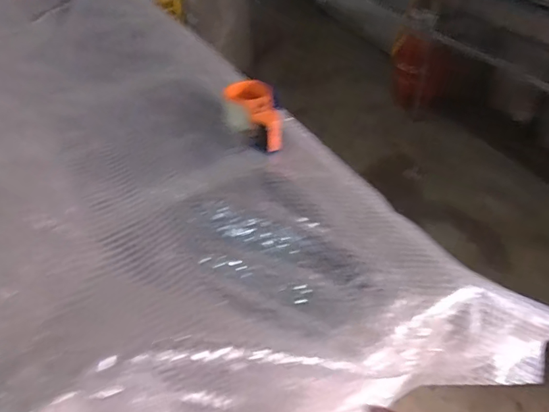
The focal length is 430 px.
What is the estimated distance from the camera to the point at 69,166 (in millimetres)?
598

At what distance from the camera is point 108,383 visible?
321 mm

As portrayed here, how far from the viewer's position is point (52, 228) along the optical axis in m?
0.476

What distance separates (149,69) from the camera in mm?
960

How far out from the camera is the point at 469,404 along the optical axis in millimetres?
1527

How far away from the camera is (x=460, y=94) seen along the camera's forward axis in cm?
250.2

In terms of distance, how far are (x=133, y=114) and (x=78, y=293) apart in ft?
1.585

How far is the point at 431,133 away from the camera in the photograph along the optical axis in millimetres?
2651

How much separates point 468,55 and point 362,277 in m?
2.277

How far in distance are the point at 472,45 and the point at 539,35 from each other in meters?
0.314

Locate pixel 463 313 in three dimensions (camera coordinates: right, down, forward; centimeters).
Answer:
(23.8, 13.6, 54.2)

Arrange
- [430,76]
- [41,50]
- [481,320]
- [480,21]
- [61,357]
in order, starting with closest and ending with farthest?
[61,357] < [481,320] < [41,50] < [480,21] < [430,76]

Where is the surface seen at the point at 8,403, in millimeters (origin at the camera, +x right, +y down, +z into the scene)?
(-174, 129, 282)

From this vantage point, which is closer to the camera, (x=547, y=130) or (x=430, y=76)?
(x=547, y=130)

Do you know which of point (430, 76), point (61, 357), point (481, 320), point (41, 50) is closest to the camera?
point (61, 357)

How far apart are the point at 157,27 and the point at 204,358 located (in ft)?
3.212

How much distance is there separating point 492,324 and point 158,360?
1.485 ft

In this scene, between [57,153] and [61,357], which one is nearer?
[61,357]

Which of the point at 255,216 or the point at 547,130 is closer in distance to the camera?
the point at 255,216

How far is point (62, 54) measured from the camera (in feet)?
2.983

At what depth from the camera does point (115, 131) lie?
0.761m

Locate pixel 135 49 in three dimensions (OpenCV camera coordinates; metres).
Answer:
(-0.327, -0.369, 1.010)

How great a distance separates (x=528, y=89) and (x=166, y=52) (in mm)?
2064
